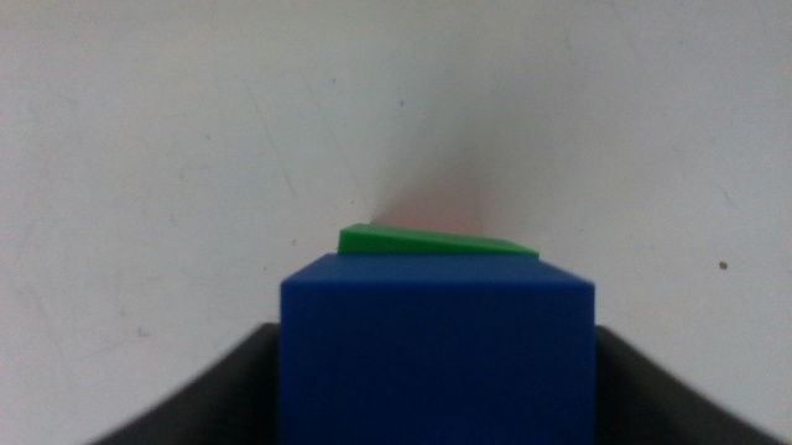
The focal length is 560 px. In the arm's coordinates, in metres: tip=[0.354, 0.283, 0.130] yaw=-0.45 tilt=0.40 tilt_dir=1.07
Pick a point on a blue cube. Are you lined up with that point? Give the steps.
Blue cube: pixel (436, 360)
Going straight down, the gripper lands at: (422, 376)
Error right in the picture ≈ 0.001 m
Error up in the picture ≈ 0.006 m
Picture right, in the arm's axes = (cos(yaw), sin(yaw)) = (cos(-0.45), sin(-0.45)) = (0.900, -0.435)
Picture up, in the arm's axes = (-sin(yaw), cos(yaw)) = (0.435, 0.900)
Move = error right × picture right + error up × picture up = 0.001 × (0.900, -0.435) + 0.006 × (0.435, 0.900) = (0.004, 0.005) m
Target = tip + move = (0.354, 0.283) + (0.004, 0.005) = (0.358, 0.288) m
Distance to move = √(0.004² + 0.005²) = 0.006 m
Lined up (within 0.02 m)? 0.006 < 0.02, so yes
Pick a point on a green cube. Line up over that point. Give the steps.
Green cube: pixel (433, 241)
Going straight down, the gripper lands at: (422, 376)
Error right in the picture ≈ 0.011 m
Error up in the picture ≈ 0.031 m
Picture right, in the arm's axes = (cos(yaw), sin(yaw)) = (cos(-0.45), sin(-0.45)) = (0.900, -0.435)
Picture up, in the arm's axes = (-sin(yaw), cos(yaw)) = (0.435, 0.900)
Move = error right × picture right + error up × picture up = 0.011 × (0.900, -0.435) + 0.031 × (0.435, 0.900) = (0.023, 0.023) m
Target = tip + move = (0.354, 0.283) + (0.023, 0.023) = (0.377, 0.306) m
Distance to move = √(0.023² + 0.023²) = 0.033 m
Lined up already (within 0.02 m)? 0.033 ≥ 0.02, so no
